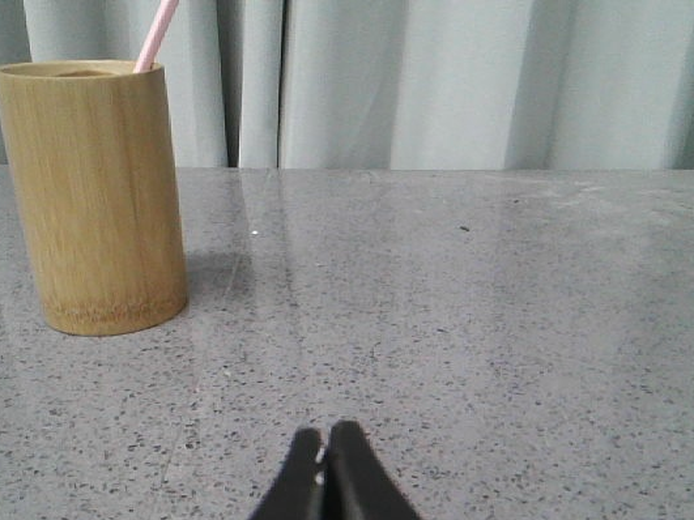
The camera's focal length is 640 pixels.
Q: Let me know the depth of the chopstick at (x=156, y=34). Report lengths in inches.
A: 13.1
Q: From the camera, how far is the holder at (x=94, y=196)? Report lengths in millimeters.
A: 301
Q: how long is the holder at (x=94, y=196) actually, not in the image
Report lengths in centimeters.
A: 14.3
